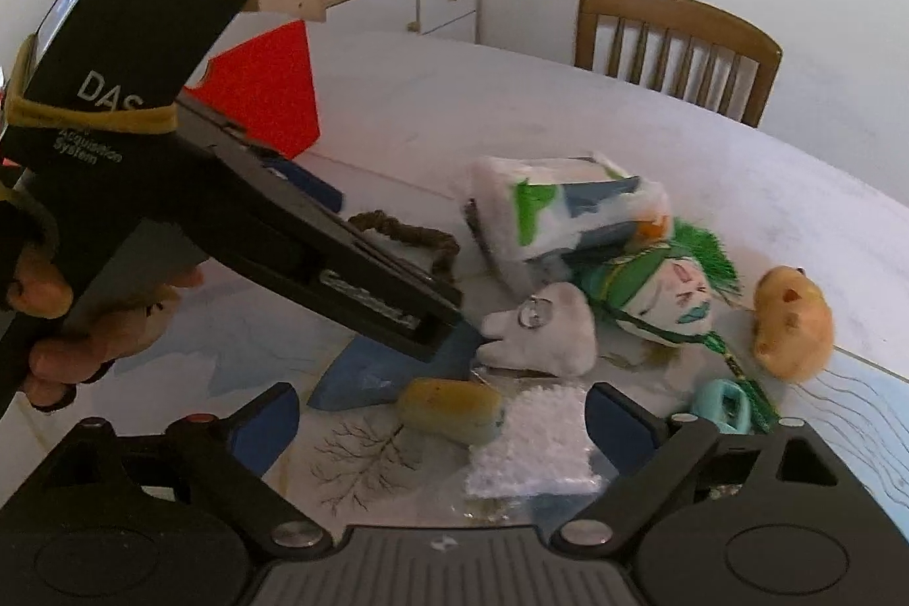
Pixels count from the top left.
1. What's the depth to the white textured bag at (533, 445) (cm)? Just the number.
19.1
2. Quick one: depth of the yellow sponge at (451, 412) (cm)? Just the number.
18.7
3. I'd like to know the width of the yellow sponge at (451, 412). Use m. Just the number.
0.024
